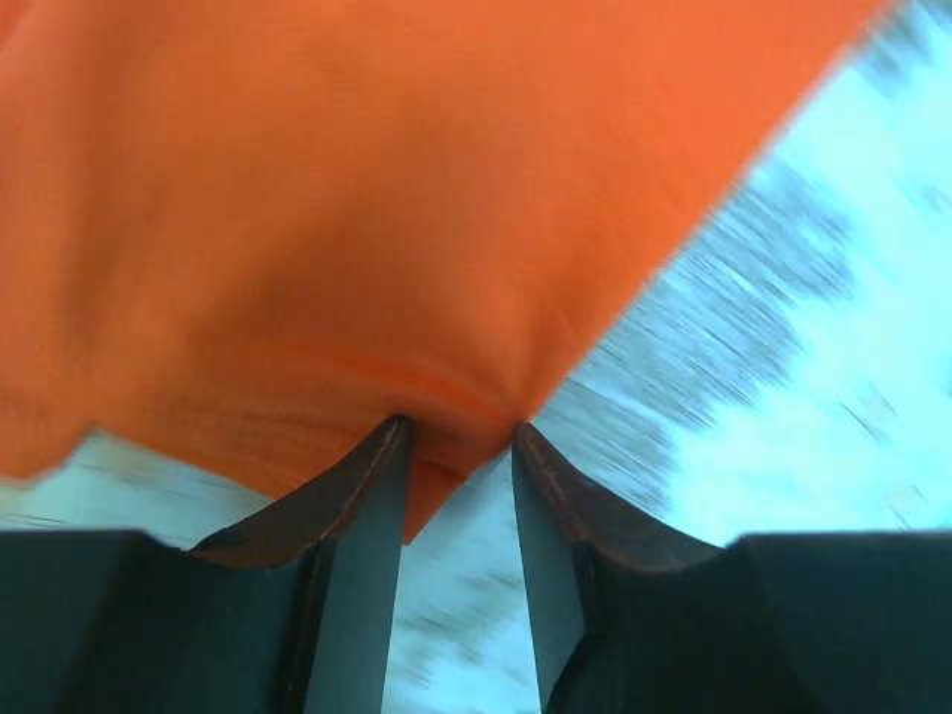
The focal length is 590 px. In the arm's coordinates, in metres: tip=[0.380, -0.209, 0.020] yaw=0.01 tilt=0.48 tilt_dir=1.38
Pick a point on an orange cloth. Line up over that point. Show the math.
Orange cloth: at (295, 222)
Going straight down, the gripper lands at: (458, 431)
Error right in the image ≈ -0.035 m
Error up in the image ≈ 0.053 m
Image right, in the arm's axes = (cos(yaw), sin(yaw)) = (cos(0.01), sin(0.01)) = (1.000, 0.010)
Image up, in the arm's axes = (-sin(yaw), cos(yaw)) = (-0.010, 1.000)
Move = error right × image right + error up × image up = -0.035 × (1.000, 0.010) + 0.053 × (-0.010, 1.000) = (-0.036, 0.053) m
Goal = tip + move = (0.380, -0.209) + (-0.036, 0.053) = (0.344, -0.156) m
Distance to move = √((-0.036)² + 0.053²) = 0.064 m
Lined up before the move (within 0.02 m)? 0.064 ≥ 0.02, so no
